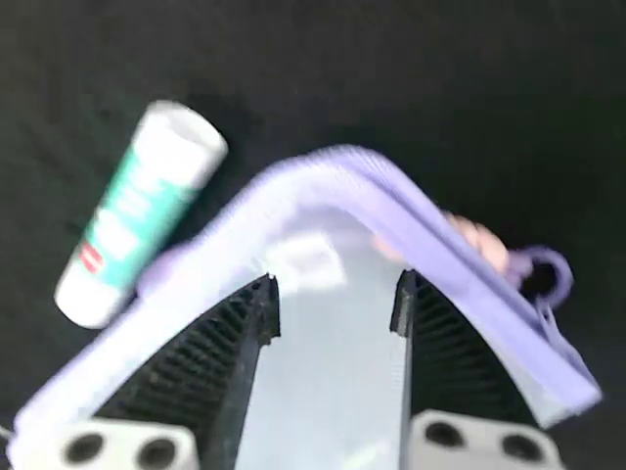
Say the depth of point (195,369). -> 4 inches from the camera.
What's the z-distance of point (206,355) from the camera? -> Around 4 inches.
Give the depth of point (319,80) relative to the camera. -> Around 5 inches.
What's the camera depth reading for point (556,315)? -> Maybe 6 inches.
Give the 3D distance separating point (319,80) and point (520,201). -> I'd say 3 inches.
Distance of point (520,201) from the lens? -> It's 5 inches away.
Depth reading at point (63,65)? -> Point (63,65) sits about 5 inches away.
